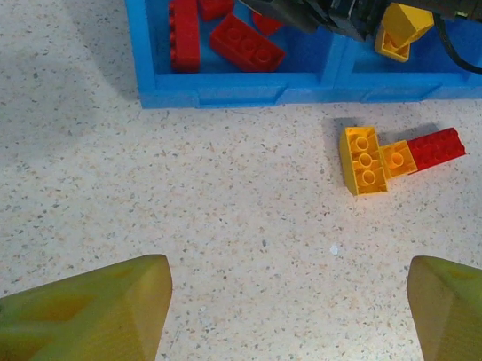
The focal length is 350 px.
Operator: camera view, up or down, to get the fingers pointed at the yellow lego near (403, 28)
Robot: up
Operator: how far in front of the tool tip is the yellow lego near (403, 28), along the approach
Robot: around 29.1 cm
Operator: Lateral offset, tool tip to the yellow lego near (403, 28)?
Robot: right: 11.2 cm
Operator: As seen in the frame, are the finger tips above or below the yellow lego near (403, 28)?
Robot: below
